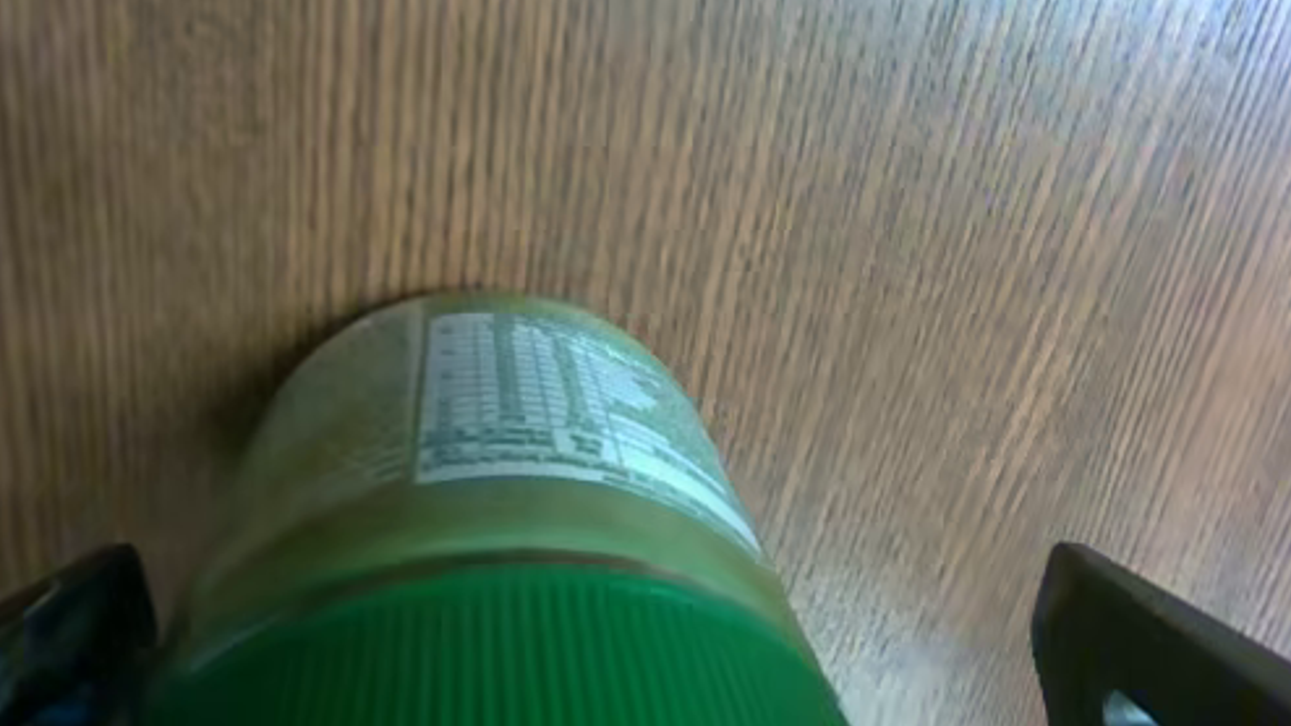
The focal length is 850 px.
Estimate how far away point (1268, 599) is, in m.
0.169
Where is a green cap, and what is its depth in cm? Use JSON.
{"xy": [508, 656], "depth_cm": 5.7}
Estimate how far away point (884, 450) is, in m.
0.142
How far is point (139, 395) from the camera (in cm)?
12.0
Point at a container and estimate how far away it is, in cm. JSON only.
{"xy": [490, 581], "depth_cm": 6.4}
